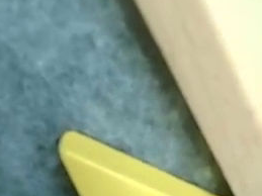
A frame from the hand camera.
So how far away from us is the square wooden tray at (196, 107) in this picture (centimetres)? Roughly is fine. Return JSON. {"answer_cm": 8}
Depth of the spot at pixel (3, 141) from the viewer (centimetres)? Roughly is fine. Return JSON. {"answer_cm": 10}
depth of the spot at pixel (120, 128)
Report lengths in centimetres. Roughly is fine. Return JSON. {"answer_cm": 10}
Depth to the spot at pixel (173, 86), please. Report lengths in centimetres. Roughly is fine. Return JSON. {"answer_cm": 9}
